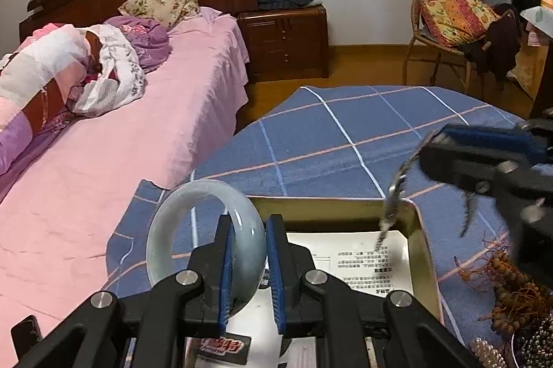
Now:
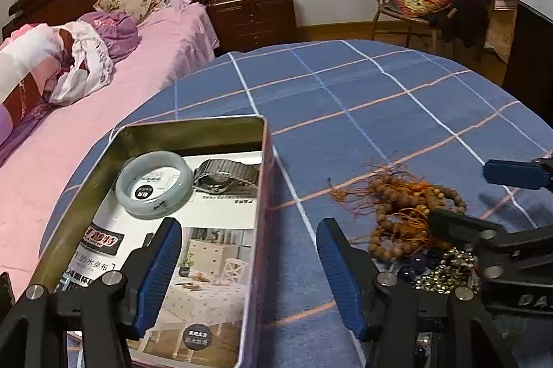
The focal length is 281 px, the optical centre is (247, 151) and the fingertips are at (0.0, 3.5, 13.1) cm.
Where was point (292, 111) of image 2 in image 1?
[406, 176]
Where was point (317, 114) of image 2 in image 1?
[430, 182]
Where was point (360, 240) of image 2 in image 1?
[485, 316]
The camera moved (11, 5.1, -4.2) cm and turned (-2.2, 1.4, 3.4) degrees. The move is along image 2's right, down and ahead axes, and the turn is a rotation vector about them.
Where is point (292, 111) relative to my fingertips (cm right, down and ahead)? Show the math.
Match in image 1: (406, 176)
Lens distortion: too large to triangulate
Depth ≈ 30.5 cm
Right of the camera = (x - centre x) × depth / focal length = (292 - 247) × 30.5 / 281 = 4.9 cm
Down from the camera = (y - centre y) × depth / focal length = (111 - 151) × 30.5 / 281 = -4.3 cm
From the fingertips = (right, down, depth) - fingertips = (4.9, -4.3, 30.5) - (0.0, 3.5, 13.1) = (4.9, -7.8, 17.4) cm
Between the fingers? no
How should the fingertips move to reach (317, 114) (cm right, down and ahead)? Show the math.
Match in image 1: (430, 182)
Lens distortion: too large to triangulate
Depth ≈ 29.3 cm
Right of the camera ≈ 7.5 cm
Down from the camera ≈ -4.0 cm
From the fingertips = (right, down, depth) - fingertips = (7.5, -4.0, 29.3) - (0.0, 3.5, 13.1) = (7.5, -7.5, 16.2) cm
Between the fingers? no
